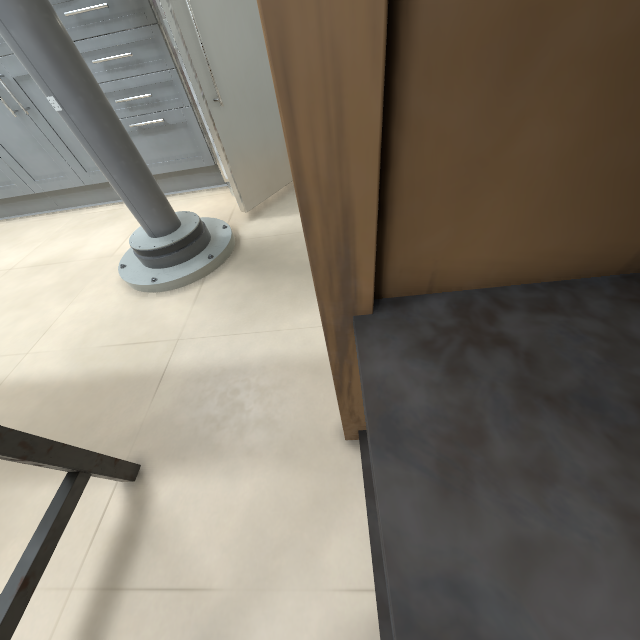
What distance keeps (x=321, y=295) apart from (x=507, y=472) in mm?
175

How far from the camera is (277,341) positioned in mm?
813

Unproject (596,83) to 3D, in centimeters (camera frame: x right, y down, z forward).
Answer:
(14.7, -12.6, 13.3)

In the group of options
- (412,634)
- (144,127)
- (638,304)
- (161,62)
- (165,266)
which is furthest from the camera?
(144,127)

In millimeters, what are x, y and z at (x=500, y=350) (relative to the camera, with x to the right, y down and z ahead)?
(146, 25, 202)

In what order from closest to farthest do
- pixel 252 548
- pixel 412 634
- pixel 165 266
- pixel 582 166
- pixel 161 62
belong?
pixel 412 634 → pixel 582 166 → pixel 252 548 → pixel 165 266 → pixel 161 62

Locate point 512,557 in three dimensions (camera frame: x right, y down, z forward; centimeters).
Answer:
(9.9, 12.2, 12.8)

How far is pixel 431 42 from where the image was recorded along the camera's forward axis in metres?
0.120

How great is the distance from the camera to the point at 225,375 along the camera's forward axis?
757 millimetres

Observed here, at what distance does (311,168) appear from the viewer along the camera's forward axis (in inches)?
5.67

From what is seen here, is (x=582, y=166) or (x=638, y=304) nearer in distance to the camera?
(x=582, y=166)

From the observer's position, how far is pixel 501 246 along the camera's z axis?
0.687ft

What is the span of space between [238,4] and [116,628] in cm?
183.6

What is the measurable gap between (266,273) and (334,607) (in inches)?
37.81

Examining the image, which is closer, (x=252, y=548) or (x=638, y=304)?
(x=638, y=304)

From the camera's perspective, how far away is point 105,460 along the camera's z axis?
0.534 m

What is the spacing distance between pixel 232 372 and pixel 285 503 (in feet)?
1.239

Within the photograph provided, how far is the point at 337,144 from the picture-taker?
0.135m

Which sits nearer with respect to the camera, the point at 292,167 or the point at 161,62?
the point at 292,167

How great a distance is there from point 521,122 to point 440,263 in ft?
0.331

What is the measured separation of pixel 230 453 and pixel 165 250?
2.837ft

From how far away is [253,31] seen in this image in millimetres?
1034

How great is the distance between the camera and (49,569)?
0.515 m
